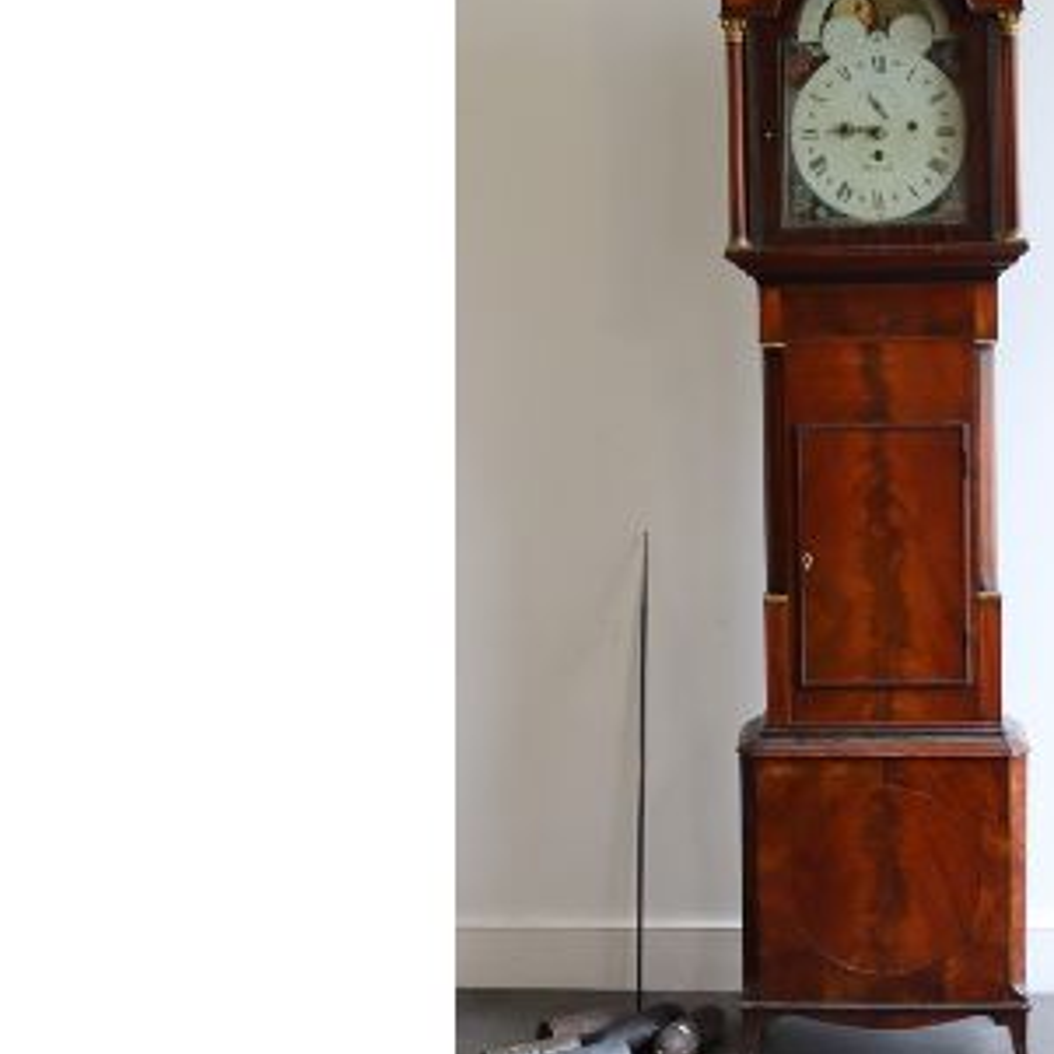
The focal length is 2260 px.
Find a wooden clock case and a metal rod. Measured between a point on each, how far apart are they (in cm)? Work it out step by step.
Wooden clock case: at (880, 502), depth ≈ 420.3 cm
Metal rod: at (642, 775), depth ≈ 464.7 cm
Difference across the image ≈ 73.7 cm
Depth difference = 464.7 − 420.3 = 44.4 cm
Straight-line distance = √(difference across the image² + depth difference²) = √(73.7² + 44.4²) = 86.0 cm
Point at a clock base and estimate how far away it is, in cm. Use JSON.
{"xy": [884, 877], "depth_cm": 416.8}
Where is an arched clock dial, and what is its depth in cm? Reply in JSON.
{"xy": [873, 103], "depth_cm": 420.1}
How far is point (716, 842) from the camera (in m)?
4.671
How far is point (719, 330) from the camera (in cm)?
465.9
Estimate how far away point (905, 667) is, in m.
4.211
